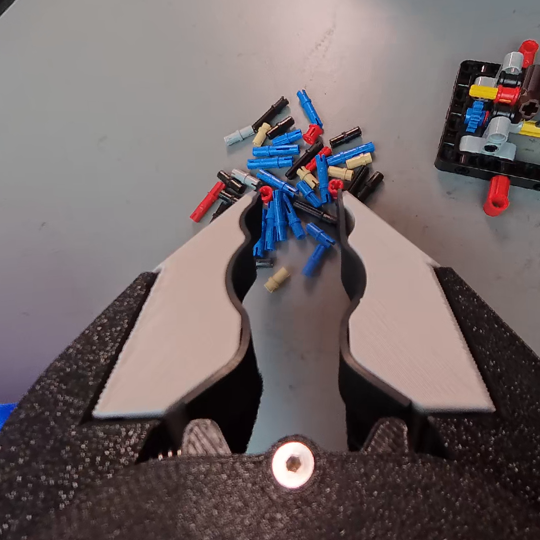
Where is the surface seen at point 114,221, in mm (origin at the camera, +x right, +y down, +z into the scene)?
(-81, -27, 198)

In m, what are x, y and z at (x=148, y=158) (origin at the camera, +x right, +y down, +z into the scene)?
(-0.066, -0.064, 0.203)

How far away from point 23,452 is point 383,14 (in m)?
0.23

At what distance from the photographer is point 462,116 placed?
5.74 inches

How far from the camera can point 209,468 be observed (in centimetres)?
5.6

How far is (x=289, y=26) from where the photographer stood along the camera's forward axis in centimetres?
19.7

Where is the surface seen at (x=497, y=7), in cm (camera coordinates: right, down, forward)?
(12.0, -13.8, 16.3)

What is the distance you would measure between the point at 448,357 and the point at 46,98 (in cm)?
27.3

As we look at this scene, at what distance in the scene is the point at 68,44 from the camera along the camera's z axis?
0.796 feet

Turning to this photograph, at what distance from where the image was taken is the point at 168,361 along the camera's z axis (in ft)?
0.25

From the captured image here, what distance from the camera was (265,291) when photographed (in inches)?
6.55

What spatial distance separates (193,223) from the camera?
0.607 feet

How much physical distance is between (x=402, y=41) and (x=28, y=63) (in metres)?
0.24

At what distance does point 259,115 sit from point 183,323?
143mm

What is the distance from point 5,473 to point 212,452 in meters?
0.03

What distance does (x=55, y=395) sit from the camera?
0.07 metres

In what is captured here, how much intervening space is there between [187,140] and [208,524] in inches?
7.28

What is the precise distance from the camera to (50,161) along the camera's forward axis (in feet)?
0.72
